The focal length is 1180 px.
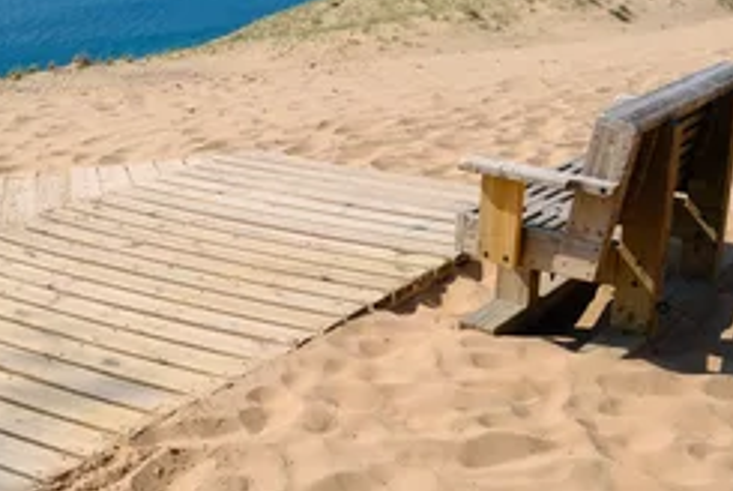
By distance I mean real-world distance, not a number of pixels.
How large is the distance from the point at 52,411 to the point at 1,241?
83.8 inches

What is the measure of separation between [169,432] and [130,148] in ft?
15.6

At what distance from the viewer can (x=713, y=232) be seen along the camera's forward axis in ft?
19.0

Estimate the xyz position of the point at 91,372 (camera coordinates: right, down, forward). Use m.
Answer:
(-1.06, 0.49, 4.48)

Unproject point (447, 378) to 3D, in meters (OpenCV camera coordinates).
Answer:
(0.30, 0.51, 4.63)

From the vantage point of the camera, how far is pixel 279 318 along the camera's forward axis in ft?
16.6

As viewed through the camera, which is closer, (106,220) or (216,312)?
(216,312)

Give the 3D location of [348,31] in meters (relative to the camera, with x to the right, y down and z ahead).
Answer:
(-0.33, -3.82, 20.94)

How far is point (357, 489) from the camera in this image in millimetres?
3814

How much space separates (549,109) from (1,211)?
4726 mm

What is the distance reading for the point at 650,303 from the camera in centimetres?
510

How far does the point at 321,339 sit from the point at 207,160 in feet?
10.0

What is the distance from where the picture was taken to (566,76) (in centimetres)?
1178

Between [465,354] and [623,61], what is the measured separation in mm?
8814

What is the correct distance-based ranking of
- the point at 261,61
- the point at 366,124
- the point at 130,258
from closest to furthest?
the point at 130,258
the point at 366,124
the point at 261,61

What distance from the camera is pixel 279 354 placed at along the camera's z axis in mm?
4707

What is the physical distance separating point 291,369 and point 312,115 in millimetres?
5273

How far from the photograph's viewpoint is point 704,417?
4.49 meters

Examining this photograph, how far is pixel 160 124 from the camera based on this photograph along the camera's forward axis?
31.1 ft

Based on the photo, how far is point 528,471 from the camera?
13.1 ft

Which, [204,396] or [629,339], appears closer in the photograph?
[204,396]

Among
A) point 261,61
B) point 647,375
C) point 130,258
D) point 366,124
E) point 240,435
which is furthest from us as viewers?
point 261,61

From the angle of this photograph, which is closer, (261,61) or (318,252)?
(318,252)
